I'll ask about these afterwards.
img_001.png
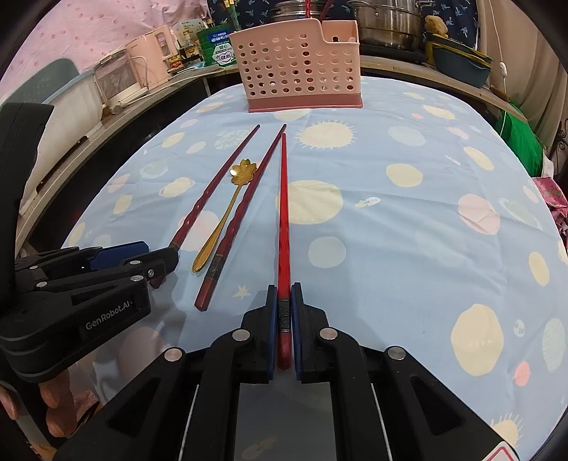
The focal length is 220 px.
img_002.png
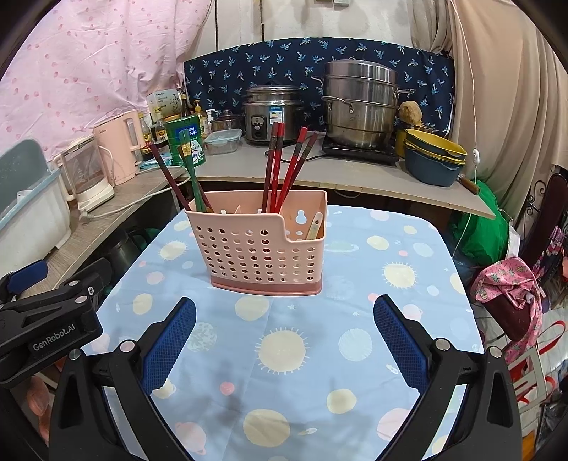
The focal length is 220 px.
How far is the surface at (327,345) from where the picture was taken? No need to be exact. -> approximately 10 inches
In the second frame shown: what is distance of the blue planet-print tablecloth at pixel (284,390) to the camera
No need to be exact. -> approximately 9 inches
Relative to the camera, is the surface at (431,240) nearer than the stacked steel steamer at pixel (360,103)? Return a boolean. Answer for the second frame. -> true
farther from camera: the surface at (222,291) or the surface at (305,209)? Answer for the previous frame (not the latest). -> the surface at (305,209)
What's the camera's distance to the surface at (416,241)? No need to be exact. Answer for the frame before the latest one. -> approximately 5 inches
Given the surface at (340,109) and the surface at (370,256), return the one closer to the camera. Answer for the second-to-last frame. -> the surface at (370,256)
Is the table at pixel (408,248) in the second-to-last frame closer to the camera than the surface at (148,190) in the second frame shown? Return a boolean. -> true
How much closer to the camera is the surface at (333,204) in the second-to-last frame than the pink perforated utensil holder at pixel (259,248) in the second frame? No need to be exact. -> 5 inches
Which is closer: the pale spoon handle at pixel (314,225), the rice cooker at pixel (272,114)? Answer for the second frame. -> the pale spoon handle
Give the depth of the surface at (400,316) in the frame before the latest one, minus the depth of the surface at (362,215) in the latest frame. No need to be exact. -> -16 inches
